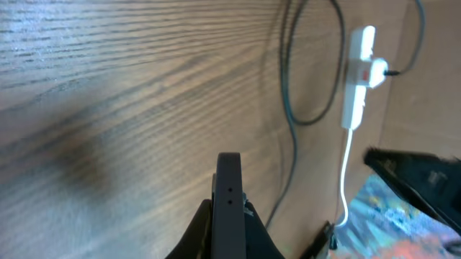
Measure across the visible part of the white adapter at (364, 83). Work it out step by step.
Physical span ≈ 20.5 cm
Endpoints: (359, 124), (372, 26)
Span in the image = √((372 - 359)² + (124 - 26)²) = 99 px
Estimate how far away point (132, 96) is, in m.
0.18
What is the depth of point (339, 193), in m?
0.65
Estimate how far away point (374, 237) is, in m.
1.02
